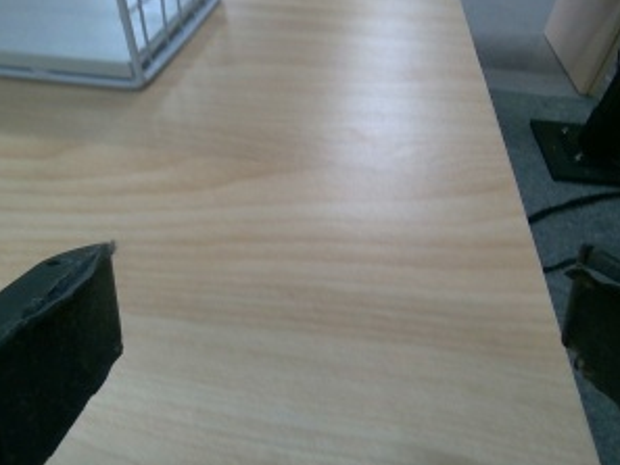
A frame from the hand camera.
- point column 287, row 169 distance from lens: 202 mm
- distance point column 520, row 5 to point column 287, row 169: 2649 mm
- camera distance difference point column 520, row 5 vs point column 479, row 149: 2112 mm
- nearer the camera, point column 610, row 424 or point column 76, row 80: Point column 76, row 80
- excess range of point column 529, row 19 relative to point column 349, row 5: 1879 mm
